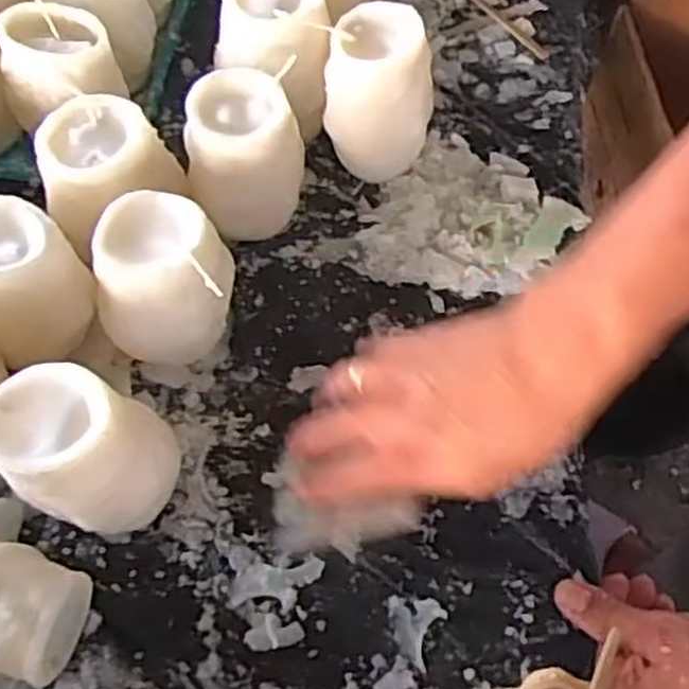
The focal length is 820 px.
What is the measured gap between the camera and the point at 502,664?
44.7 centimetres

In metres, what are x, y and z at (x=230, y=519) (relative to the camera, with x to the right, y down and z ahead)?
(-0.067, 0.103, 0.484)

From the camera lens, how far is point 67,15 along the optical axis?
525 millimetres

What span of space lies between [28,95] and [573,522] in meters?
0.431

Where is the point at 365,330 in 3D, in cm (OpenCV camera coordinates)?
(1.4, -1.0, 54.1)

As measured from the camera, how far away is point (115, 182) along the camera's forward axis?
0.469 metres

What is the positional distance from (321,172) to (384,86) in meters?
0.106

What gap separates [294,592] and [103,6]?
0.398 m

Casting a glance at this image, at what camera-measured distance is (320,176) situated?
0.598 meters

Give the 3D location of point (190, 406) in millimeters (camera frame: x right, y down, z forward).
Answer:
(-98, 39, 519)

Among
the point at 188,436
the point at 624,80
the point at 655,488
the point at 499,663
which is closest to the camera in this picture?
the point at 499,663

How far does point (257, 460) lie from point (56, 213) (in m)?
0.190

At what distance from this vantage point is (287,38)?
0.520 meters

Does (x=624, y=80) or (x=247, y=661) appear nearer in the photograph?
(x=247, y=661)

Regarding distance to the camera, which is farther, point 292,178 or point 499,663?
point 292,178

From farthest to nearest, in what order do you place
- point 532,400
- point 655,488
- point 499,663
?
point 655,488
point 499,663
point 532,400

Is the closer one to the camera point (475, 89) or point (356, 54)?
point (356, 54)

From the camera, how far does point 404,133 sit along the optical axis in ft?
1.807

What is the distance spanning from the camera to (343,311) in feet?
1.801

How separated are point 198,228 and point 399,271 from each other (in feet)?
0.527

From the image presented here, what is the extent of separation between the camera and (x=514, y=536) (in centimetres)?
47.9

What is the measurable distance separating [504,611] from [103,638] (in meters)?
0.222

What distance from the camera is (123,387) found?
52.2 cm
